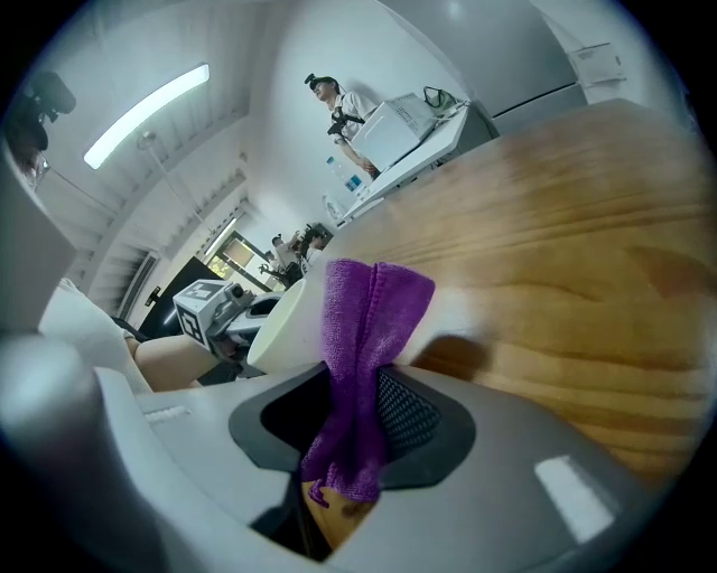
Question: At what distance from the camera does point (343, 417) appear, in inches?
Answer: 3.5

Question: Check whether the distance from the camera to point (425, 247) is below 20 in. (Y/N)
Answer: Y

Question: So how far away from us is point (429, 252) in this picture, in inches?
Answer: 7.7

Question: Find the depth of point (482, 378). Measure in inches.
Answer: 3.2

